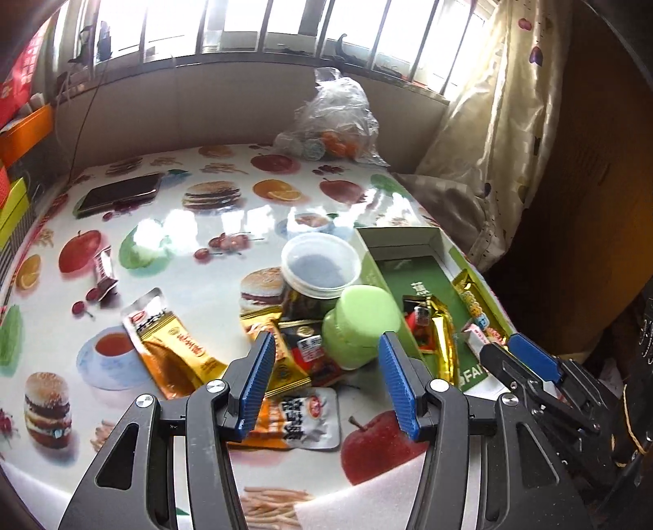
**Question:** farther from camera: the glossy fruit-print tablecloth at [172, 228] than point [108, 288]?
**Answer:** yep

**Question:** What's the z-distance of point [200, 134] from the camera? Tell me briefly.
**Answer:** The estimated depth of point [200, 134] from the camera is 46.2 cm.

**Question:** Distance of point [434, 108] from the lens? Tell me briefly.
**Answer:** Point [434, 108] is at a depth of 59.8 cm.

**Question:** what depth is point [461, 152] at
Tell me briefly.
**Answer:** The range from the camera to point [461, 152] is 63.5 cm.

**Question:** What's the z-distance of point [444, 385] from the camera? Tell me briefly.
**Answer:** Seen from the camera, point [444, 385] lies at a depth of 7.4 cm.

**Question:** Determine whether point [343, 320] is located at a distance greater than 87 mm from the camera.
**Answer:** yep

